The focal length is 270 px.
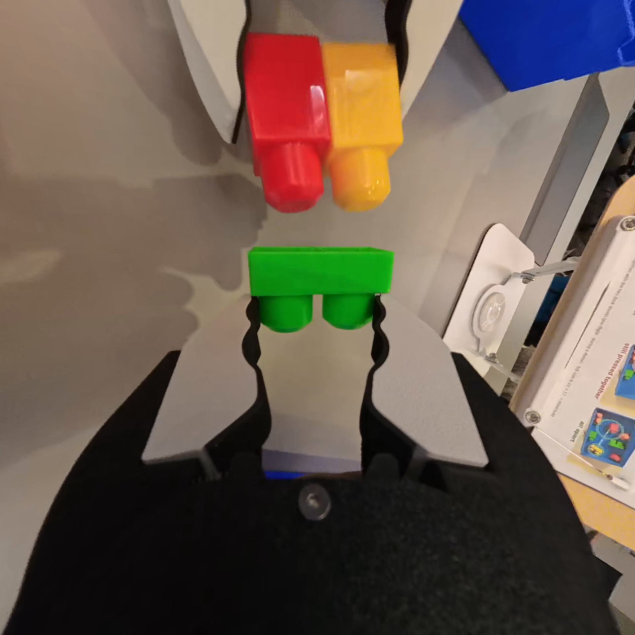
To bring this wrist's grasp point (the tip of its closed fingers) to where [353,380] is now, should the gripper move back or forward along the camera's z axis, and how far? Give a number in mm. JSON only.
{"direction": "forward", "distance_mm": 164}

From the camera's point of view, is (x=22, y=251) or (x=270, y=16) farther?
(x=270, y=16)

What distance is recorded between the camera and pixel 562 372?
25.7 centimetres

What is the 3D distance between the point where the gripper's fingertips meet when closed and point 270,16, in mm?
188

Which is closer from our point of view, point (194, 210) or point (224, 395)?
point (224, 395)

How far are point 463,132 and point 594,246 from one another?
171 millimetres

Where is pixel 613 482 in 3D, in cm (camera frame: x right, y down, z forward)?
(27.0, 15.0, 24.3)

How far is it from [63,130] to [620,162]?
356.8 cm

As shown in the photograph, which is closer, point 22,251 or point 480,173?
point 22,251

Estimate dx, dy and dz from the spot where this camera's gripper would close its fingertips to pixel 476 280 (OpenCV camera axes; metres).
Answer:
(0.221, -0.041, 0.226)

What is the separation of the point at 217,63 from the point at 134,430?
0.390ft

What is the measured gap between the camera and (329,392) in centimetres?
29.4

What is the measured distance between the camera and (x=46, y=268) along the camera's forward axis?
15.2 centimetres

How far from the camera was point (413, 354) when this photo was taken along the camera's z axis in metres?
0.090

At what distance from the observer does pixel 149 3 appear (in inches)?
5.63

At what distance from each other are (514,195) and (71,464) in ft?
1.795

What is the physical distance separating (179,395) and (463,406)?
3.07 inches

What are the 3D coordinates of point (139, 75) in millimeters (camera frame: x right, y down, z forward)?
(-100, -135, 149)

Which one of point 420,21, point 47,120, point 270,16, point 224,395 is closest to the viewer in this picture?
point 224,395

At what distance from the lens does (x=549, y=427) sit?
26.1 cm

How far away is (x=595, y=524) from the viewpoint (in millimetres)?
248

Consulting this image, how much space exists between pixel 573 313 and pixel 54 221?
39.9 cm

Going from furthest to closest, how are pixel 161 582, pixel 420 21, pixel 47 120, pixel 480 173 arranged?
1. pixel 480 173
2. pixel 47 120
3. pixel 420 21
4. pixel 161 582

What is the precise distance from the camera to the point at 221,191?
0.609ft

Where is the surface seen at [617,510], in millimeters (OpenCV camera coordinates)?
(272, 175, 242)

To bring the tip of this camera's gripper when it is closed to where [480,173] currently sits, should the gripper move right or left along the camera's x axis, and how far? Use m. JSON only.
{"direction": "right", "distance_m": 0.194}

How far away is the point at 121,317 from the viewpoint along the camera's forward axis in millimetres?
177
